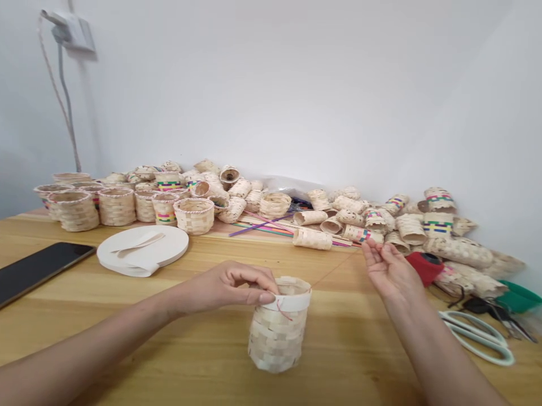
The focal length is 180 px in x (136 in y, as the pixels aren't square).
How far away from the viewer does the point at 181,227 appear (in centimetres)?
43.8

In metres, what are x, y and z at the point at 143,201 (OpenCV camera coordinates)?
(-0.327, -0.006, 0.454)

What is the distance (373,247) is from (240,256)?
0.279 meters

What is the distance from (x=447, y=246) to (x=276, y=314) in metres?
0.480

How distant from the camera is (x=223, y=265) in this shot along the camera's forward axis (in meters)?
0.220

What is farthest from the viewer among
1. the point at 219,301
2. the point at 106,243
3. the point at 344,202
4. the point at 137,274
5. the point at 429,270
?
the point at 344,202

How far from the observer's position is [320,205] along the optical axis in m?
0.659

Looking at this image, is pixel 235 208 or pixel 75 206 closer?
pixel 75 206

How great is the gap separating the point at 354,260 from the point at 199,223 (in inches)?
16.52

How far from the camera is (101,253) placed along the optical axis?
0.329m

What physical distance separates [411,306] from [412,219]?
16.33 inches

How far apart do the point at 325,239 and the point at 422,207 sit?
462 mm

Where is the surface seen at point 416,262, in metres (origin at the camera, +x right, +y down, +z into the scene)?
(0.335, 0.183, 0.413)

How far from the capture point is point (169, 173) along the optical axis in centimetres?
51.3

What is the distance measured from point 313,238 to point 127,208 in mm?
482

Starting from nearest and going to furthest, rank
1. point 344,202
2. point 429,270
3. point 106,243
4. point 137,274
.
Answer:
point 137,274
point 106,243
point 429,270
point 344,202

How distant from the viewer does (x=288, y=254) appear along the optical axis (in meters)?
0.448

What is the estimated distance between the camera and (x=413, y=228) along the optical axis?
1.662ft

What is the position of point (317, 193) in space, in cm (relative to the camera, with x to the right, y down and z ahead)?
(17.2, -4.7, 65.5)

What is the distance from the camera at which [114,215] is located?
431 mm

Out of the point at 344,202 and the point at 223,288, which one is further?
the point at 344,202

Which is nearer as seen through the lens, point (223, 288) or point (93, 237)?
point (223, 288)

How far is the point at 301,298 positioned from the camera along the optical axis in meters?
0.203
